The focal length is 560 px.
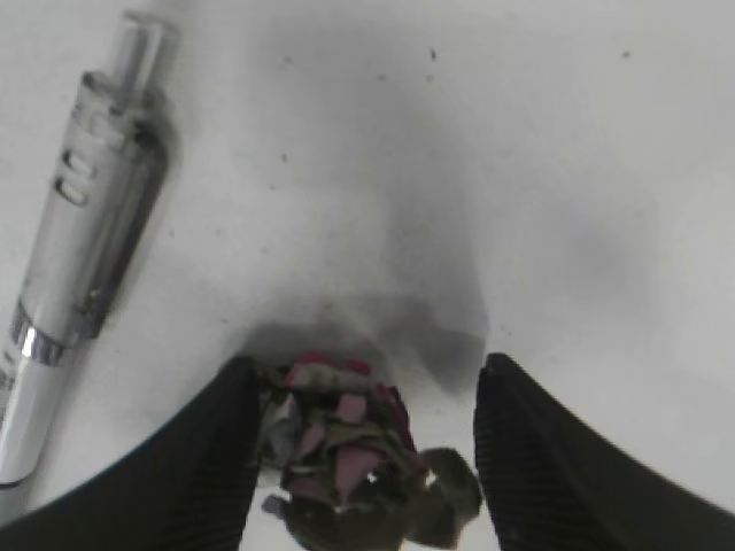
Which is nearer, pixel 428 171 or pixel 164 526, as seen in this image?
pixel 164 526

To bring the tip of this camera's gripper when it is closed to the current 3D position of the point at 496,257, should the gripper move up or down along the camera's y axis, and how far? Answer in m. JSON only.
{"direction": "up", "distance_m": 0.025}

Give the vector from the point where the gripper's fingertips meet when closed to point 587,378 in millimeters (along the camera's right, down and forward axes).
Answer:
(51, 3, 9)

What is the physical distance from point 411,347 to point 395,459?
2.4cm

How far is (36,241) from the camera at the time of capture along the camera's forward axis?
98 millimetres

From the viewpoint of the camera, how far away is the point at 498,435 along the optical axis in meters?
0.10

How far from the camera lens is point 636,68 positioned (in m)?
0.10

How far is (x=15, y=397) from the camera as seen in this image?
0.346ft

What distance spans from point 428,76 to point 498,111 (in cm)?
1.4

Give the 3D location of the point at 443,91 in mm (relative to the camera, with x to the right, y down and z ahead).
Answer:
(13, -29, 99)

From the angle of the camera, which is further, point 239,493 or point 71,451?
point 71,451

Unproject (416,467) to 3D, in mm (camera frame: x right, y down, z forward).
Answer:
(9, 41, 109)

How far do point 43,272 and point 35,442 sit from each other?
0.04m

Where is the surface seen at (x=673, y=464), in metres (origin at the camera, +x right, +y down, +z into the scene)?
(0.077, 0.054, 0.144)

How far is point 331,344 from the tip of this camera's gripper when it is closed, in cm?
0.9

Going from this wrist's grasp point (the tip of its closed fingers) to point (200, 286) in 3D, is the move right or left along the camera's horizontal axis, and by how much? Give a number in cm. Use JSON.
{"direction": "left", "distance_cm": 3.2}

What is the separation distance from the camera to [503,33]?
0.10m

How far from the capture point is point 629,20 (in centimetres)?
9.7

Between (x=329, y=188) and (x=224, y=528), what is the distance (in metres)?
0.06

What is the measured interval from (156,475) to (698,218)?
109 mm

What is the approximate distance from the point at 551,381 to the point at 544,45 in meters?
0.07

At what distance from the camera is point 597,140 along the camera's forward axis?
0.10 meters

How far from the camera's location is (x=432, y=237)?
11.1cm

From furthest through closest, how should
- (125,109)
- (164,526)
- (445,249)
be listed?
(445,249) → (125,109) → (164,526)

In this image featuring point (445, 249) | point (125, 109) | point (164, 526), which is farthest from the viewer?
point (445, 249)

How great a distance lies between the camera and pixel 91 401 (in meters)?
0.12

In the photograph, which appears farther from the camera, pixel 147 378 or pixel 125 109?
pixel 147 378
